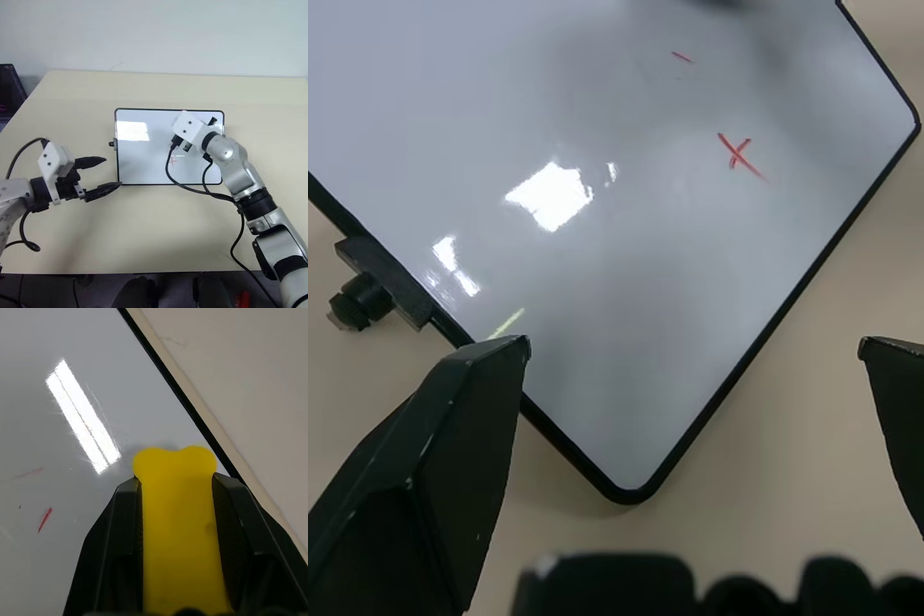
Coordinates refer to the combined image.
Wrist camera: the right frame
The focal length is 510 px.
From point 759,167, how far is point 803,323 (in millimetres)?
68

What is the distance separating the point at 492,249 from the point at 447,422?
92 mm

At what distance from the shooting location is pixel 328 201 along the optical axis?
13.8 centimetres

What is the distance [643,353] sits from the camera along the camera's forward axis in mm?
165

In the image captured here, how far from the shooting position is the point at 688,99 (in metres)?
0.196

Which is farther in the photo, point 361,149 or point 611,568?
point 361,149

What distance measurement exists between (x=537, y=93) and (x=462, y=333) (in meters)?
0.084

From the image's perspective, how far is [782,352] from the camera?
19.7 cm

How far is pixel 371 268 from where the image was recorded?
0.128 meters

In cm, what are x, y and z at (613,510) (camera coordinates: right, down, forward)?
(0.0, 6.5, 16.1)

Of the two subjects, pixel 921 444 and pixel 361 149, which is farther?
pixel 361 149

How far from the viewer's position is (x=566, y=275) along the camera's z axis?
160 mm

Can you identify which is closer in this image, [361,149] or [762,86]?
[361,149]

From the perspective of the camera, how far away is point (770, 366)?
0.634ft

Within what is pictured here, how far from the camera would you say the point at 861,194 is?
0.231 metres

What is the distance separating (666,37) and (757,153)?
5.8 cm

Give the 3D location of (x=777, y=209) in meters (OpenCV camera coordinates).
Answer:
(0.067, -0.041, 0.204)
